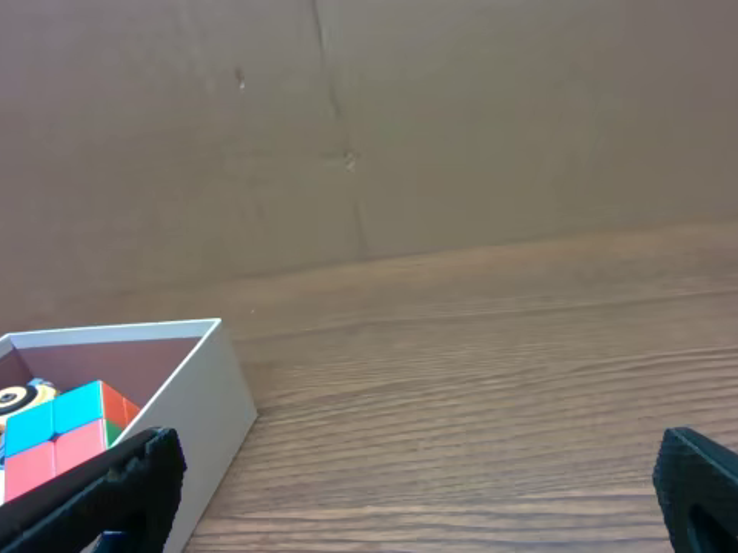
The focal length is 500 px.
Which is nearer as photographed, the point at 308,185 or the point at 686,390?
the point at 686,390

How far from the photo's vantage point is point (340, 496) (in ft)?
1.05

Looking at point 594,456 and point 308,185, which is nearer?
point 594,456

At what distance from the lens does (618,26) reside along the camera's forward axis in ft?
1.59

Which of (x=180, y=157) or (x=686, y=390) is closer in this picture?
(x=686, y=390)

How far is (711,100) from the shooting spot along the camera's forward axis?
1.649 ft

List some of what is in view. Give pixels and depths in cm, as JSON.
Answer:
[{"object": "container", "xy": [219, 406], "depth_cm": 35.8}]

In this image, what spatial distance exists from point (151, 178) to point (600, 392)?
0.55 meters

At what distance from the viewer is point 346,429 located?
1.234ft

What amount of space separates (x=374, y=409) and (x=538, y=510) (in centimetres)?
14.8

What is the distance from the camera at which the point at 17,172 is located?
2.107 feet

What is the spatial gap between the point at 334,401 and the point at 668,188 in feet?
1.48

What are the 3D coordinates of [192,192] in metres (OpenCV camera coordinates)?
(-0.213, -0.103, 0.629)

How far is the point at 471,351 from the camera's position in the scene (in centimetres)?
43.0

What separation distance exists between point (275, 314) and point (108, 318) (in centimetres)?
23.2

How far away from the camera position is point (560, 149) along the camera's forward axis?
21.52 inches

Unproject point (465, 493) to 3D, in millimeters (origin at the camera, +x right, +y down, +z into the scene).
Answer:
(59, 133, 301)

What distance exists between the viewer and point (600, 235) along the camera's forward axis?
0.58 metres
